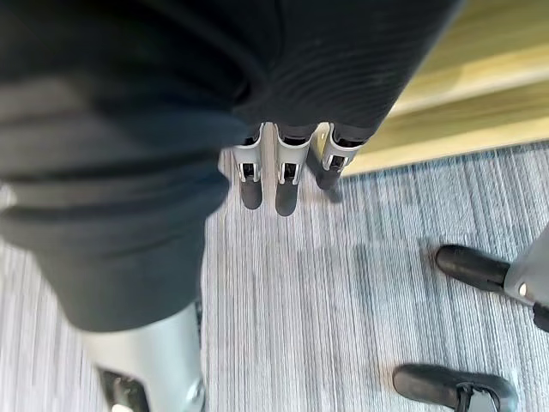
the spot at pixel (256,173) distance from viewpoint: 0.132 metres
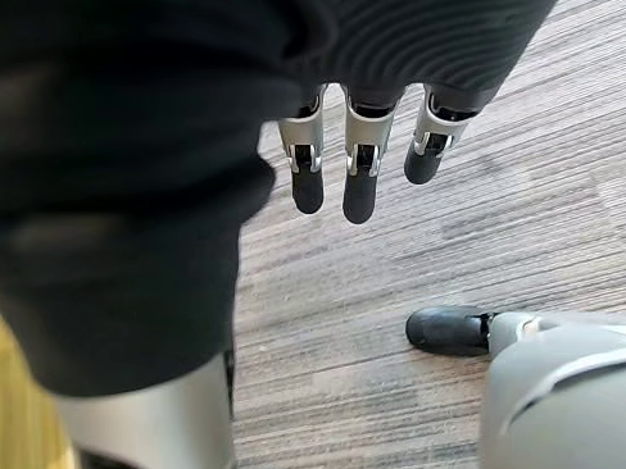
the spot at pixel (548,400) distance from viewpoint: 0.116 metres
